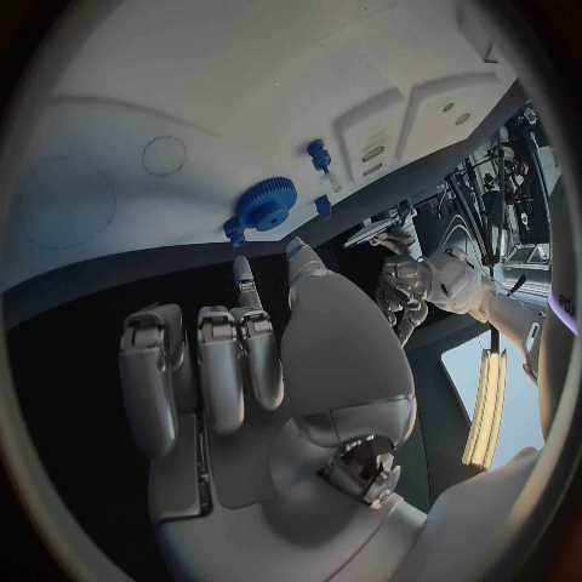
What's the camera's distance to the spot at (323, 160), in millimetres? -> roughly 101 millimetres
Which is farther away in this picture, the spot at (197, 206) or the spot at (306, 126)? -> the spot at (197, 206)
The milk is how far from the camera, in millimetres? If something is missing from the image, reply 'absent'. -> absent
Roughly how far is the gear at (267, 201) from the spot at (361, 278) in the actual scene, in millimetres? If something is missing from the image, reply 'absent'. -> roughly 2796 millimetres
